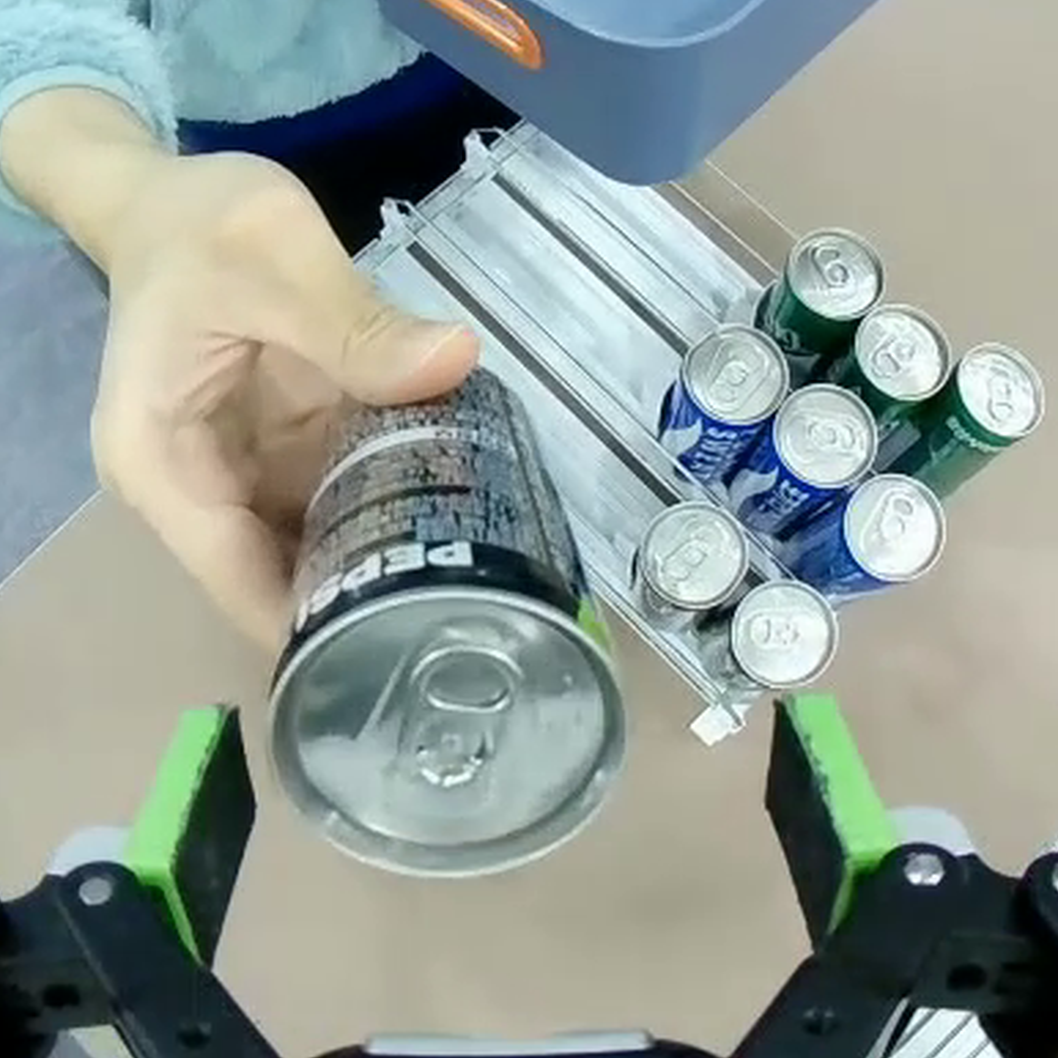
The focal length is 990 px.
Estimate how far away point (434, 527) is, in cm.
14.7
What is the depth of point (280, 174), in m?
0.230
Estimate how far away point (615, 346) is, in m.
0.619
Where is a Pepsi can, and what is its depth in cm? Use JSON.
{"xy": [881, 538], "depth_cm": 43.9}
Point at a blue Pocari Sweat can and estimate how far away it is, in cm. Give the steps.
Pixel: (730, 390)
Edge pixels: (680, 373), (763, 427)
Span in the image = sqrt((763 - 680)**2 + (427 - 373)**2) = 99 px
Physical span ~ 4.8 cm
Distance from the camera = focal length * physical span / span in the image = 990 * 4.8 / 99 = 48.0 cm
